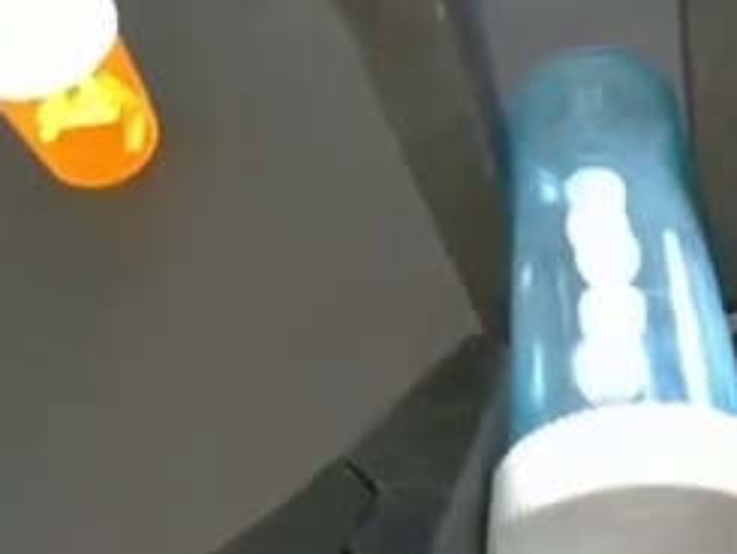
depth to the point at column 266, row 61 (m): 0.358
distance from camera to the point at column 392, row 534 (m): 0.065
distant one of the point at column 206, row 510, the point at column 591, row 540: point at column 206, row 510
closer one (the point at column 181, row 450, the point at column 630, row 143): point at column 630, row 143
